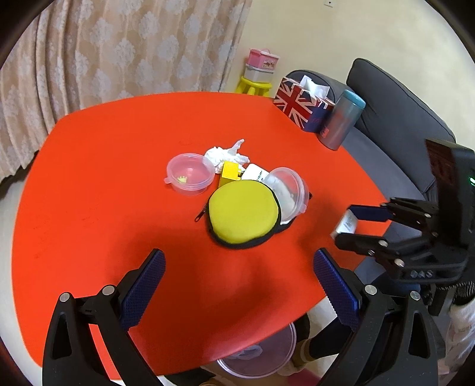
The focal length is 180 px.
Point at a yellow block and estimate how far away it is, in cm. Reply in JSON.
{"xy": [230, 173], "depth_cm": 21.7}
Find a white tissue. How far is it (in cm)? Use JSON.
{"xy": [315, 90], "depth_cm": 40.8}
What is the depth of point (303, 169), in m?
0.321
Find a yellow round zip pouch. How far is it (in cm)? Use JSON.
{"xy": [243, 212], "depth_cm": 18.0}
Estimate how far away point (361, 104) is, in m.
0.305
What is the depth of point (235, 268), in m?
0.179
